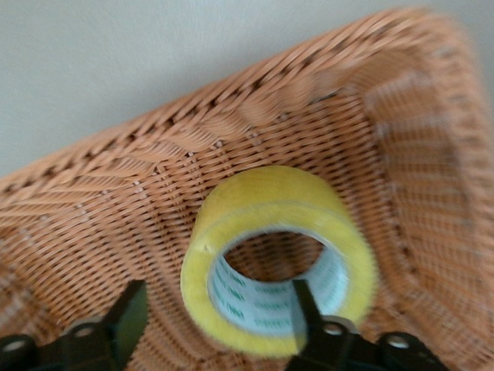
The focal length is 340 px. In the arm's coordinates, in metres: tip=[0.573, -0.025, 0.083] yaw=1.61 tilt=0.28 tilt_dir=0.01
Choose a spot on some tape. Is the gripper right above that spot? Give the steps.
Tape: pixel (241, 311)
Going straight down, the gripper lands at: (221, 269)
Offset right in the image: about 0.010 m
Offset up in the image: about -0.043 m
Image right, in the arm's axes = (cos(yaw), sin(yaw)) = (cos(1.61), sin(1.61)) = (-0.039, 0.999)
Image up, in the arm's axes = (-sin(yaw), cos(yaw)) = (-0.999, -0.039)
Move = offset right * image right + offset up * image up = 0.010 * (-0.039, 0.999) + (-0.043) * (-0.999, -0.039) = (0.043, 0.012) m
New position = tip + move = (0.573, -0.025) + (0.043, 0.012) = (0.616, -0.013) m
Distance to move = sqrt(0.043^2 + 0.012^2) = 0.045 m
Lined up (within 0.02 m)? 0.045 >= 0.02, so no
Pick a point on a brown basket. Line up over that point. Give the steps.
Brown basket: pixel (373, 107)
Going straight down, the gripper lands at: (221, 269)
Offset right in the image: about 0.092 m
Offset up in the image: about 0.076 m
Image right, in the arm's axes = (cos(yaw), sin(yaw)) = (cos(1.61), sin(1.61)) = (-0.039, 0.999)
Image up, in the arm's axes = (-sin(yaw), cos(yaw)) = (-0.999, -0.039)
Move = offset right * image right + offset up * image up = 0.092 * (-0.039, 0.999) + 0.076 * (-0.999, -0.039) = (-0.080, 0.089) m
New position = tip + move = (0.573, -0.025) + (-0.080, 0.089) = (0.493, 0.064) m
Distance to move = sqrt((-0.080)^2 + 0.089^2) = 0.120 m
Already lined up (within 0.02 m)? 0.120 >= 0.02, so no
